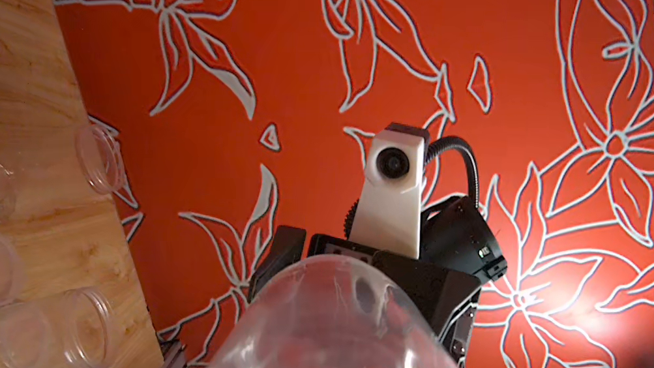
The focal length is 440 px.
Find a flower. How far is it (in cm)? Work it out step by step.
Pixel: (538, 290)
Opposite edges: (525, 173), (548, 365)
Span in the image = √((548 - 525)² + (365 - 173)²) = 193 px
Real span ≈ 34.3 cm
Depth = focal length × real span / span in the image = 440 × 34.3 / 193 = 78.2 cm
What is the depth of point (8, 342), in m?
0.406
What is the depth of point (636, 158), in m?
0.756
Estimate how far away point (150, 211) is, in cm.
76.8
